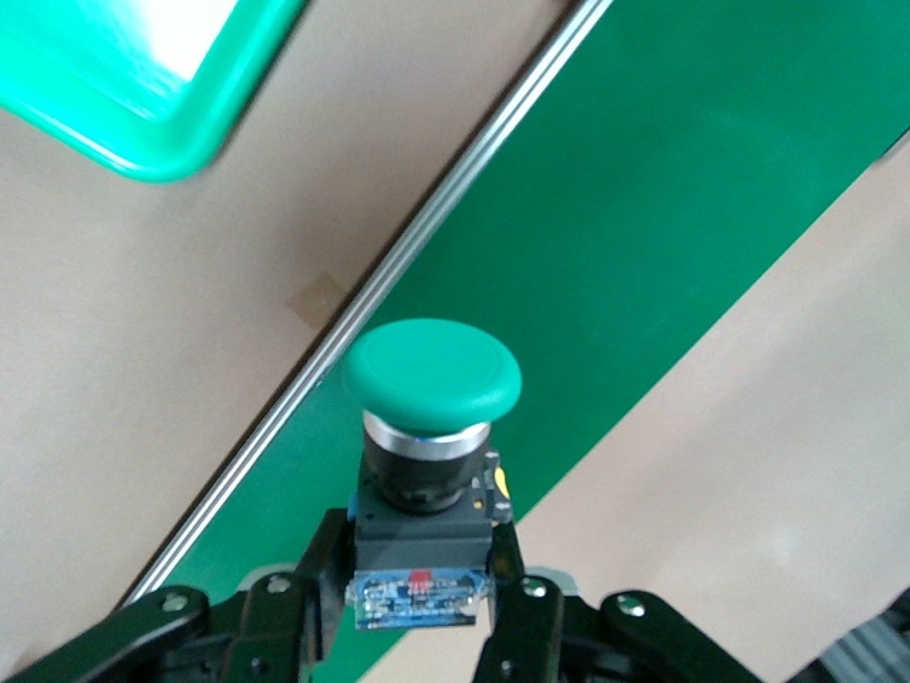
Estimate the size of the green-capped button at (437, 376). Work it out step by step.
Physical size: about 4.0 cm
Edges: (346, 376), (519, 376)
Size in the image = 519 - 346 = 173 px
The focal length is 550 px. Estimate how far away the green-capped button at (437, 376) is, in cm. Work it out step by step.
Distance from the camera = focal length * physical size / size in the image = 550 * 4.0 / 173 = 12.7 cm
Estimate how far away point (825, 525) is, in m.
0.525
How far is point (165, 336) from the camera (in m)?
0.292
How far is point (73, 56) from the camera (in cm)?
22.5
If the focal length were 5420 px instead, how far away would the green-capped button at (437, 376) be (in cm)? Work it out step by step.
Distance from the camera = focal length * physical size / size in the image = 5420 * 4.0 / 173 = 125.3 cm
